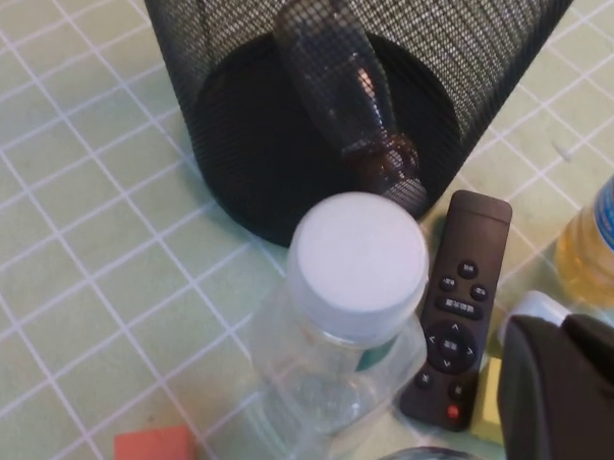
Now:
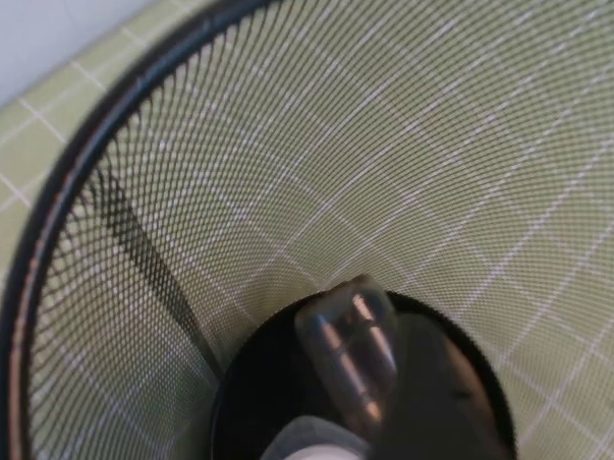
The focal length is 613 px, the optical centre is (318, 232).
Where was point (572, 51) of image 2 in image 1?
out of view
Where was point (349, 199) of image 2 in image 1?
out of view
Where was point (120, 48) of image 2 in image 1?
out of view
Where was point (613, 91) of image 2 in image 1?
out of view
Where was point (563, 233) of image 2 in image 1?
hidden
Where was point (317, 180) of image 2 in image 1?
out of view
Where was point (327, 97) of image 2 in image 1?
out of view
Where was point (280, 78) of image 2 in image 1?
out of view
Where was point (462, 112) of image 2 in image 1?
out of view
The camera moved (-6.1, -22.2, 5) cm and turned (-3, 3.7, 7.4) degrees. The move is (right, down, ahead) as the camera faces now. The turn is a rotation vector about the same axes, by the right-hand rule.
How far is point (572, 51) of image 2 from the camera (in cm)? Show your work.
Same point in image 1: out of view, so can't triangulate
Depth by eye ≈ 52.5 cm
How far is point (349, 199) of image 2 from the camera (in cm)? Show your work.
Same point in image 1: out of view, so can't triangulate
Depth by eye ≈ 46.1 cm
